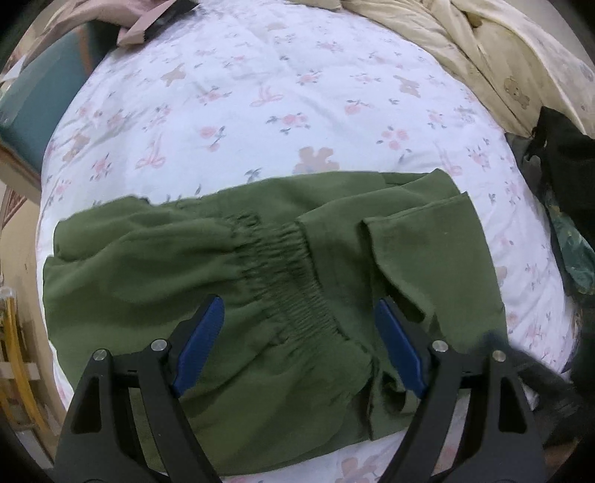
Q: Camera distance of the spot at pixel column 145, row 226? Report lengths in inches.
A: approximately 6.0in
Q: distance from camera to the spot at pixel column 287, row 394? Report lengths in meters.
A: approximately 0.134m
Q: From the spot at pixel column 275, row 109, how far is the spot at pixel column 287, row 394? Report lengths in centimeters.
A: approximately 30.9cm
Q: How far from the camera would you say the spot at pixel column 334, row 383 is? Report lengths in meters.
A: approximately 0.140m
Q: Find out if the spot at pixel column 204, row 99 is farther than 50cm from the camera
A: nope
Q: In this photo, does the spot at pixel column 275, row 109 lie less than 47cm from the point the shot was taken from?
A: yep
